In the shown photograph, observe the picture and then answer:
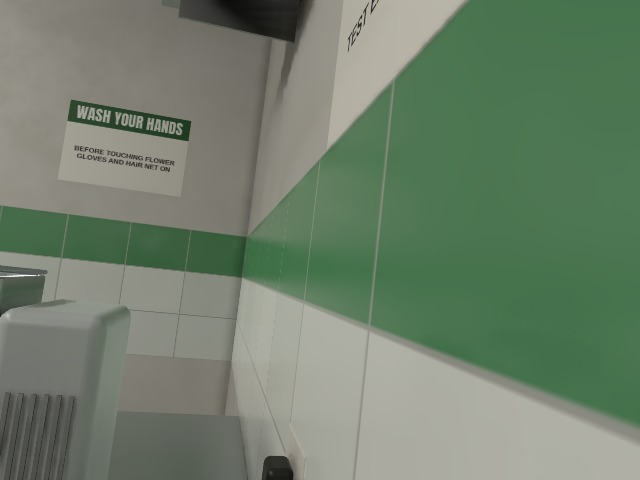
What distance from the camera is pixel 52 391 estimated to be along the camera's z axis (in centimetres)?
38.7

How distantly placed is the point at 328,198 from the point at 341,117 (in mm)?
72

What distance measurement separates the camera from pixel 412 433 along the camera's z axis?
18.8cm

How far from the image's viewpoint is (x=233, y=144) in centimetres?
164.2

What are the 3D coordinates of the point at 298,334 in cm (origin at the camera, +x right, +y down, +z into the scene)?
(-2.2, 9.7, 45.7)

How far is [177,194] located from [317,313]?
132.0 cm

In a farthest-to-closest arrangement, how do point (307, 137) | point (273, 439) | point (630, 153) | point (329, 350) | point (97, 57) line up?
1. point (97, 57)
2. point (307, 137)
3. point (273, 439)
4. point (329, 350)
5. point (630, 153)

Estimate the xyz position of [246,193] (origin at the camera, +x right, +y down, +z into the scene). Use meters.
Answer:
(-0.270, -0.171, 1.641)

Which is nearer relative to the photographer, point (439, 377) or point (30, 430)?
point (439, 377)

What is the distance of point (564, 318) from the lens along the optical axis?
115mm

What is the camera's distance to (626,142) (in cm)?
10.4

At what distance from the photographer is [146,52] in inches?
62.71

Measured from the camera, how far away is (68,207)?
4.938 feet

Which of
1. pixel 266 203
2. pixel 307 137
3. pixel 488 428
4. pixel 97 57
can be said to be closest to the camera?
pixel 488 428

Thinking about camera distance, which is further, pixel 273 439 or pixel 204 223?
pixel 204 223

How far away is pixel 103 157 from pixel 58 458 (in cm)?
135.1

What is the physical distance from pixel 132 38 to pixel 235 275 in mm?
918

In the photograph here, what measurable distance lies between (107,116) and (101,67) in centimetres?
17.4

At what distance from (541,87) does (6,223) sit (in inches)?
67.62

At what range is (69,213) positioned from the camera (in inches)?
59.24

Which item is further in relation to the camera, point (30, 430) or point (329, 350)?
point (30, 430)

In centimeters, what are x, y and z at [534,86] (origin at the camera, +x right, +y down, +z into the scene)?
(6.7, -4.8, 13.9)

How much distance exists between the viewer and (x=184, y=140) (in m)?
1.60
